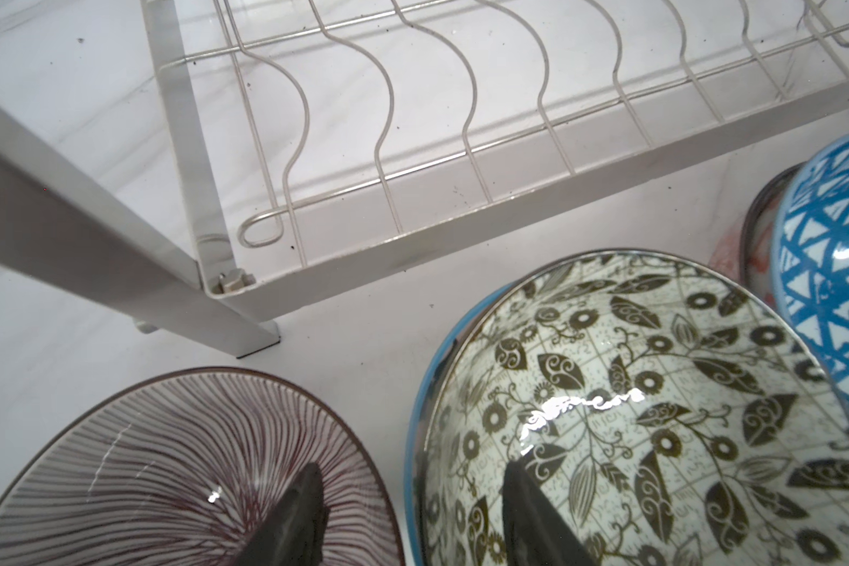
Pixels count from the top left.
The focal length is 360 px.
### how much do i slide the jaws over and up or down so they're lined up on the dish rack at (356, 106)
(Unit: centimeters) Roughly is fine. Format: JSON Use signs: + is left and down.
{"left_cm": 3, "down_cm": -8}

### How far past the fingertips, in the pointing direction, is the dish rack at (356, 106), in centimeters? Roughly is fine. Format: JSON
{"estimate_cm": 15}

